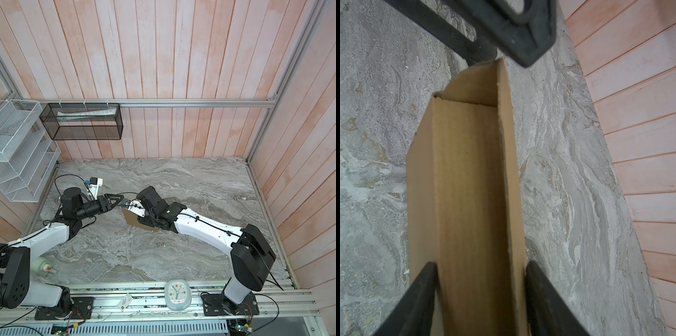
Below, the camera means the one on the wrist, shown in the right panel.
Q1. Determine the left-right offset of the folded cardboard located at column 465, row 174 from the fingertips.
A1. left: 0.010 m

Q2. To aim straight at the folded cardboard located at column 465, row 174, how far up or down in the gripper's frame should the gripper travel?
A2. up: 0.038 m

